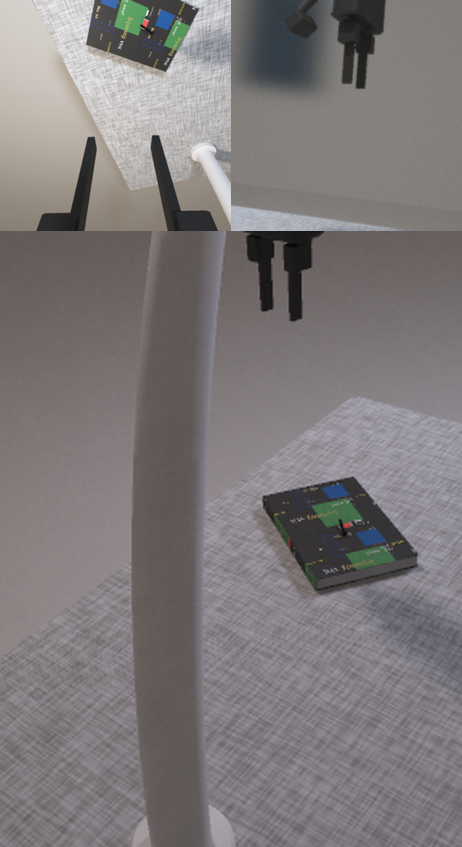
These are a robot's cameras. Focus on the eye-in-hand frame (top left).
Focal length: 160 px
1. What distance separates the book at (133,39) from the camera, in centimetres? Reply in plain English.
In this image, the depth of the book at (133,39) is roughly 33.1cm.
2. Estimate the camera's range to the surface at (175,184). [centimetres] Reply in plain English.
The estimated depth of the surface at (175,184) from the camera is 198.4cm.
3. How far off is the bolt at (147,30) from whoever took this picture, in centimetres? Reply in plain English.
From where the picture was taken, the bolt at (147,30) is about 31.6cm away.
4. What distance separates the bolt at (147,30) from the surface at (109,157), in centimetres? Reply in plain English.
In the real scene, the bolt at (147,30) and the surface at (109,157) are separated by 145.1cm, point to point.
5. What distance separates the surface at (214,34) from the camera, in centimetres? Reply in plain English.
The camera sees the surface at (214,34) at a depth of 34.1cm.
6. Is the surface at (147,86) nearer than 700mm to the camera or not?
Yes.
